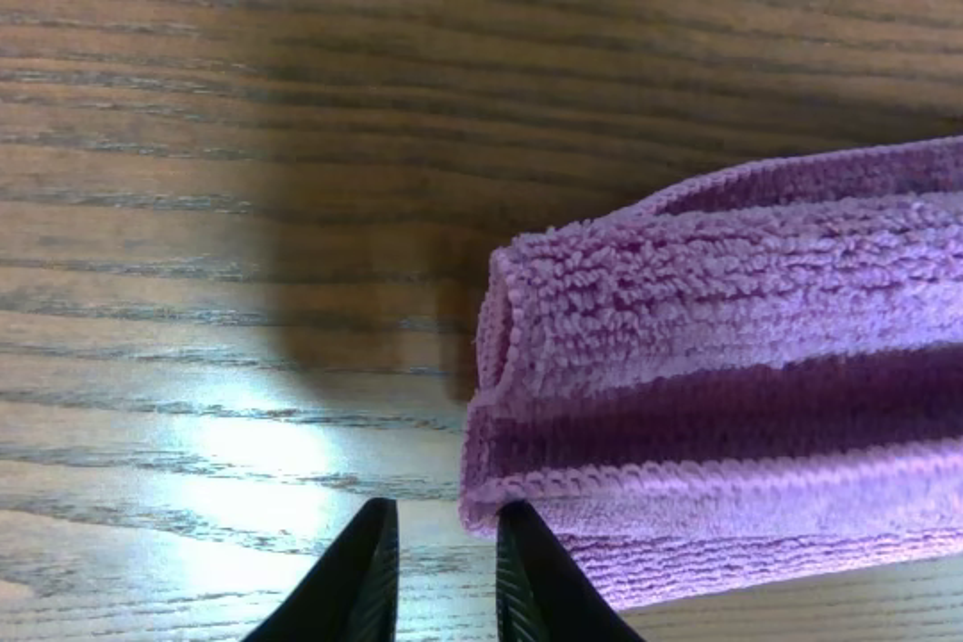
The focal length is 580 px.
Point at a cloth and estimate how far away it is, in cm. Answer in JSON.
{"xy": [737, 419], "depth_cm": 10.0}
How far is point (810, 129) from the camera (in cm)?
12.0
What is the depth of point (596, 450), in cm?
9.8
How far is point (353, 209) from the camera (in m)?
0.114
